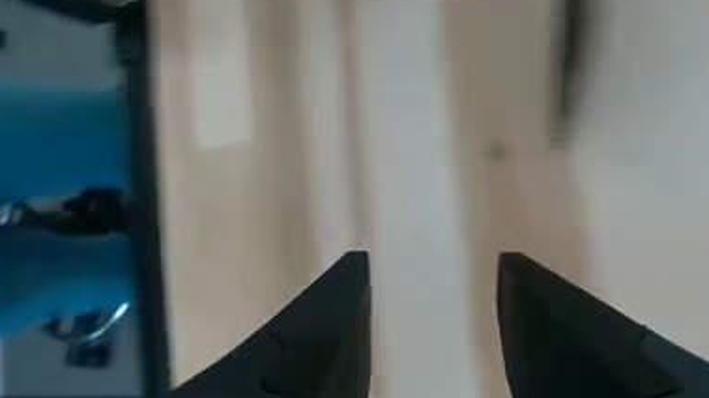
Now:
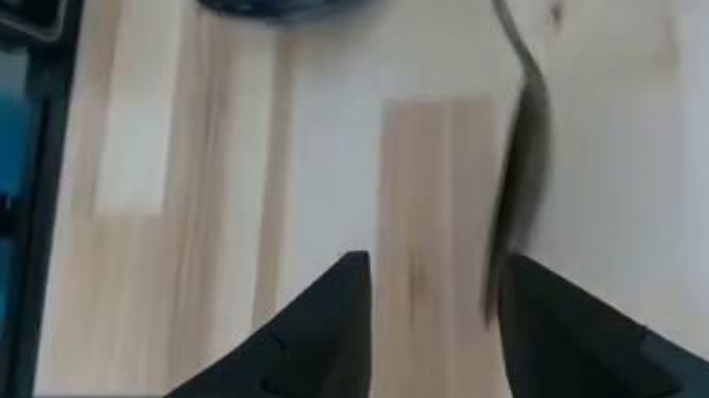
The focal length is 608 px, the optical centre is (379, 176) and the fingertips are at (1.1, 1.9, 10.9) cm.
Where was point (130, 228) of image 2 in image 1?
[228, 160]
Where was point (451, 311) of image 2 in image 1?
[524, 163]
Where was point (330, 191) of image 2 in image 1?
[400, 93]
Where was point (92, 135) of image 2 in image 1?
[177, 86]
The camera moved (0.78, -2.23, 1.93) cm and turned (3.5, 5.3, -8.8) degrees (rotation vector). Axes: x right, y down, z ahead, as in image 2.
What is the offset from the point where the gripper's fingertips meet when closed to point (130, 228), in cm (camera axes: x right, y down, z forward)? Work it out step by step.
Same point in image 1: (228, 160)
Lens distortion: small
Without the rotation = (228, 160) rotated by (-3.5, -5.3, 8.8) degrees = (169, 169)
Parallax in y = 169 - 228 = -59 px
Pixels from centre = 169 - 176 = -7 px
Depth = (focal length × move down - pixels from centre × move ahead) / parallax = (608 × (-2.23) - (-7) × 1.93) / (-59) = (-1355.84 - (-13.51)) / (-59) = -1342.33 / (-59) = 22.8 cm
Right of the camera = (x - centre x) × depth / focal length = (130 - 379) × 22.8 / 608 = -9.3 cm
Down from the camera = (y - centre y) × depth / focal length = (228 - 176) × 22.8 / 608 = 2.0 cm
From the fingertips = (right, down, depth) - fingertips = (-9.3, 2.0, 22.8) - (1.1, 1.9, 10.9) = (-10.4, 0.1, 11.9) cm
Would the fingertips close on that exact spot? no
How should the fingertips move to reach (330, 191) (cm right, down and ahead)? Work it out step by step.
Same point in image 1: (400, 93)
Lens distortion: small
Without the rotation = (400, 93) rotated by (-3.5, -5.3, 8.8) degrees = (354, 130)
Parallax in y = 130 - 191 = -61 px
Pixels from centre = 130 - 176 = -46 px
Depth = (focal length × move down - pixels from centre × move ahead) / parallax = (608 × (-2.23) - (-46) × 1.93) / (-61) = (-1355.84 - (-88.78)) / (-61) = -1267.06 / (-61) = 20.8 cm
Right of the camera = (x - centre x) × depth / focal length = (330 - 379) × 20.8 / 608 = -1.7 cm
Down from the camera = (y - centre y) × depth / focal length = (191 - 176) × 20.8 / 608 = 0.5 cm
From the fingertips = (right, down, depth) - fingertips = (-1.7, 0.5, 20.8) - (1.1, 1.9, 10.9) = (-2.8, -1.4, 9.9) cm
Would the fingertips close on that exact spot? no
